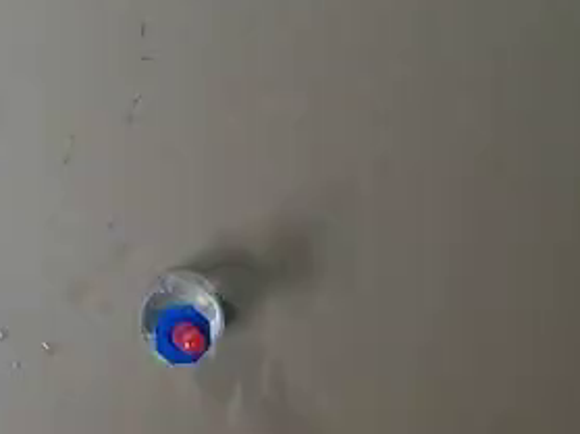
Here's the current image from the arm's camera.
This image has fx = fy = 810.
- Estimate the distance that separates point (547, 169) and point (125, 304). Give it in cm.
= 31.3
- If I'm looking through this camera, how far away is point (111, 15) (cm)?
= 55.5
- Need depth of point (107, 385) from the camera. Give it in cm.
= 57.1
